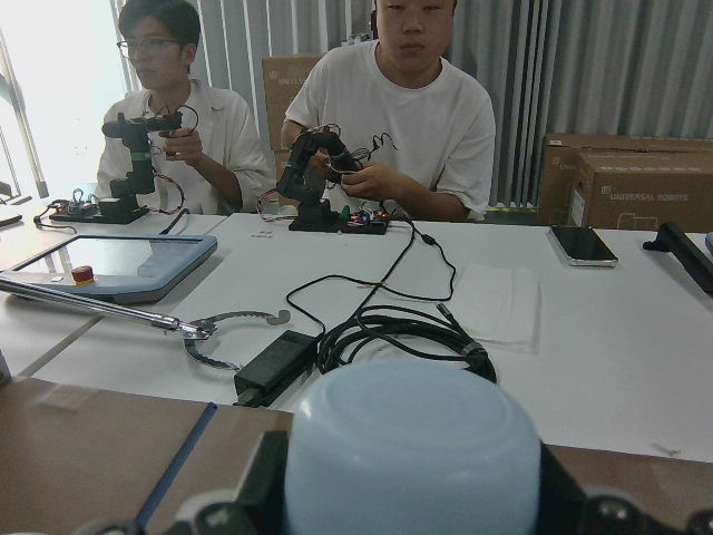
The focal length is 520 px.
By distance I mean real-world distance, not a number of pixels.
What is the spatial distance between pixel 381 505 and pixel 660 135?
11.353 ft

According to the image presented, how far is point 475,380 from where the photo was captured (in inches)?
5.45

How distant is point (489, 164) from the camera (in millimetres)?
1364

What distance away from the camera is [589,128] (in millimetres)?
3049

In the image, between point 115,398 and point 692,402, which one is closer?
point 115,398

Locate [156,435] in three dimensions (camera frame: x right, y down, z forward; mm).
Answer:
(-169, 140, 432)

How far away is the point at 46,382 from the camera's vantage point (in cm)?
49.4

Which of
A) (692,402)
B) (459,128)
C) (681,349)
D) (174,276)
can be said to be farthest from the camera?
(459,128)

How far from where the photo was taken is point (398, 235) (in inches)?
39.80

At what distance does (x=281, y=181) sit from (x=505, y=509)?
39.75 inches

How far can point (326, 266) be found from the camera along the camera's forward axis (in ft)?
2.94

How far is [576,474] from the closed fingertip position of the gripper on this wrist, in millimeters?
286

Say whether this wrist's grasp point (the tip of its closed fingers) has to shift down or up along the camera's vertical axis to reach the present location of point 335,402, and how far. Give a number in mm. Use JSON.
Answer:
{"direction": "up", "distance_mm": 25}

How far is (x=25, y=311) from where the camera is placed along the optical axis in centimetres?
78.0

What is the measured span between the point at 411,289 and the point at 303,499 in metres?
0.71

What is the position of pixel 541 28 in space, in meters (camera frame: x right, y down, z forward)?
(1.006, -1.314, 2.841)

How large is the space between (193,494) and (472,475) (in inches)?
13.02

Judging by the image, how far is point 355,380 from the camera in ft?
0.44

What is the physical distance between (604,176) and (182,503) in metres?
2.40

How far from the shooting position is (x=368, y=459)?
107 millimetres

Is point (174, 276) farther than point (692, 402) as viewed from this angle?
Yes

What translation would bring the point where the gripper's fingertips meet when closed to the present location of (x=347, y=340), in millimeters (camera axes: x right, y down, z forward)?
(-27, 36, 504)

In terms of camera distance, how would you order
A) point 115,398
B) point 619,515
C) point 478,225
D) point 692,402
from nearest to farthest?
1. point 619,515
2. point 115,398
3. point 692,402
4. point 478,225

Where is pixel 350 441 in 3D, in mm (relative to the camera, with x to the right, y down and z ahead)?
(-2, 37, 111)

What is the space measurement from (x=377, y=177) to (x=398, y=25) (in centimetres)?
33.2

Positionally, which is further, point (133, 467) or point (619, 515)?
point (133, 467)

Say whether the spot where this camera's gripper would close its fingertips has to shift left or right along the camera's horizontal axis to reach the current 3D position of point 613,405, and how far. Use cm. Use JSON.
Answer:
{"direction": "right", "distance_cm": 26.4}
